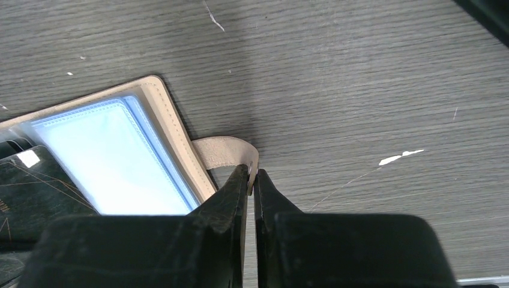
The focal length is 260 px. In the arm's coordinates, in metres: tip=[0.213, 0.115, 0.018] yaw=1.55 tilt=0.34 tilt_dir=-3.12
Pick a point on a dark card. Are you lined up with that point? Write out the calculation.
Dark card: at (41, 197)
Going straight down, the gripper lands at: (251, 162)
Offset right in the picture: about -0.126 m
Offset up in the picture: about -0.018 m
Picture right, in the arm's axes = (cos(yaw), sin(yaw)) = (cos(1.55), sin(1.55)) = (0.021, 1.000)
Picture up, in the arm's axes = (-sin(yaw), cos(yaw)) = (-1.000, 0.021)
Move = offset right * picture right + offset up * picture up = -0.126 * (0.021, 1.000) + (-0.018) * (-1.000, 0.021) = (0.015, -0.126) m
New position = tip + move = (0.213, 0.115) + (0.015, -0.126) = (0.228, -0.011) m
Distance to move = sqrt(0.015^2 + (-0.126)^2) = 0.127 m
Lined up (within 0.02 m)? 0.127 >= 0.02, so no
